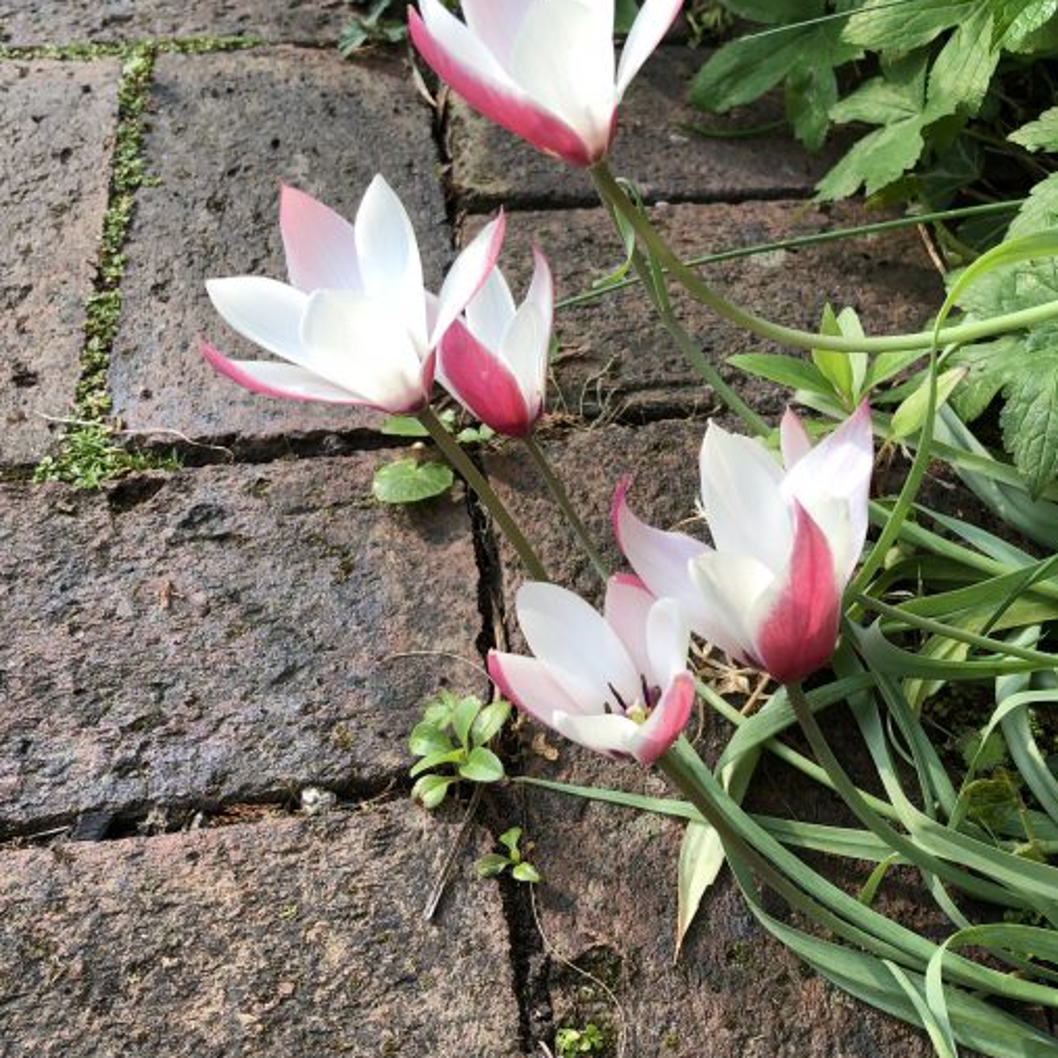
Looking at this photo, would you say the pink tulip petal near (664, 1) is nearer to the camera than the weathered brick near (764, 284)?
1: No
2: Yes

2

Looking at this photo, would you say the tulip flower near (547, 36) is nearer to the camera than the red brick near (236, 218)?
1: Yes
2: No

1

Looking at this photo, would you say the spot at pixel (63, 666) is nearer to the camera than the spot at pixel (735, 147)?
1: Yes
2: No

1

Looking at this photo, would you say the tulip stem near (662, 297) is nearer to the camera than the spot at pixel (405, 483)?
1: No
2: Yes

2

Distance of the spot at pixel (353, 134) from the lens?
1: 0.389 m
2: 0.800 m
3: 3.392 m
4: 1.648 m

2

